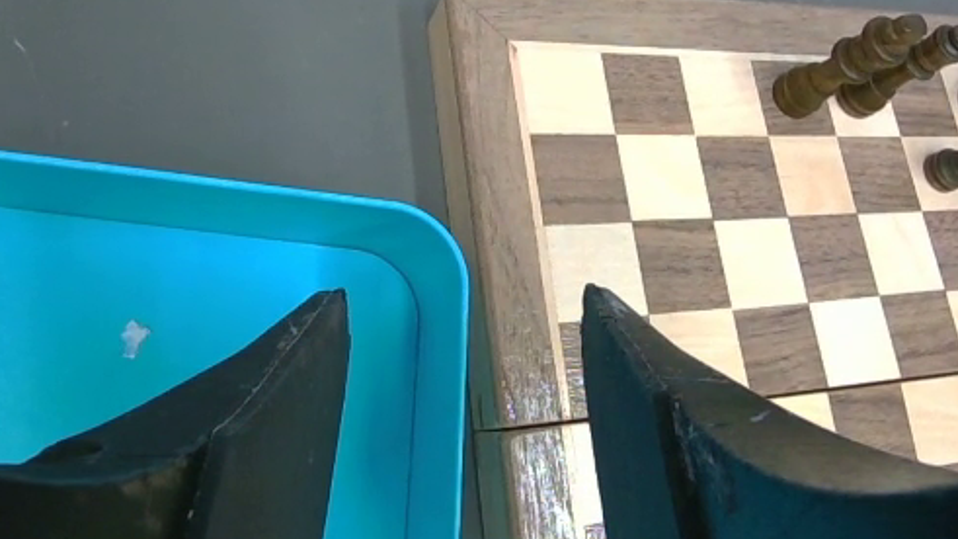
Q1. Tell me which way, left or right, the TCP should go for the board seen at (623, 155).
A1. right

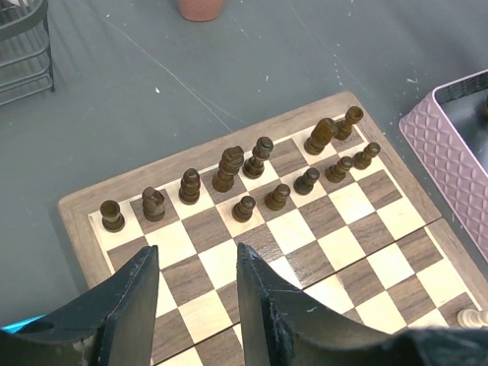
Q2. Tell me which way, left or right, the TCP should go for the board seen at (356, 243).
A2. right

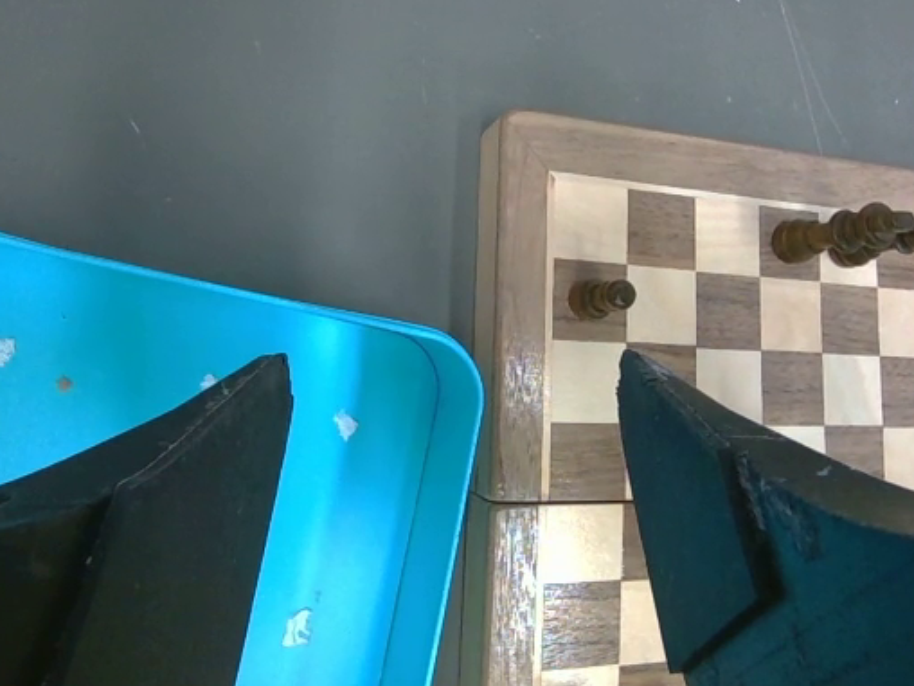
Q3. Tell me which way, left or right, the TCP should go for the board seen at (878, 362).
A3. right

